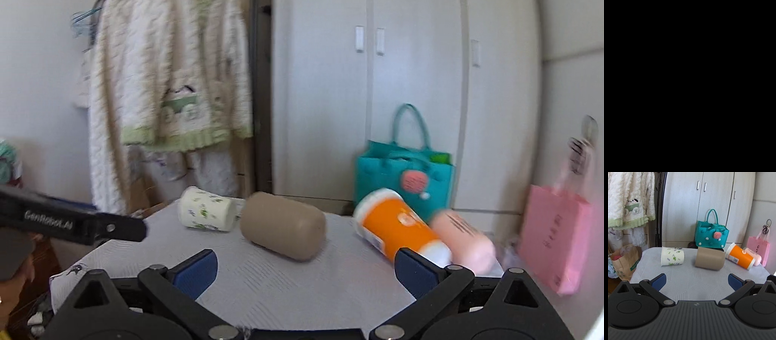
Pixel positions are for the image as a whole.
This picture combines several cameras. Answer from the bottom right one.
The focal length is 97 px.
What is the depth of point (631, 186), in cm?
38.6
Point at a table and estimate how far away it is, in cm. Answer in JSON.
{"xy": [695, 285], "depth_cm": 28.0}
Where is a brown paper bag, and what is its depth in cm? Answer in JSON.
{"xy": [626, 261], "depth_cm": 72.4}
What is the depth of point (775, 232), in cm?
69.6
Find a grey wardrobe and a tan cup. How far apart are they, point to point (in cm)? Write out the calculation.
Grey wardrobe: pixel (701, 204), depth ≈ 86.8 cm
Tan cup: pixel (710, 258), depth ≈ 33.2 cm
Gap across the image ≈ 48.6 cm
Depth gap = 86.8 − 33.2 = 53.6 cm
Total distance = √(gap across the image² + depth gap²) = √(48.6² + 53.6²) = 72.4 cm
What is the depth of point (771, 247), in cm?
75.8
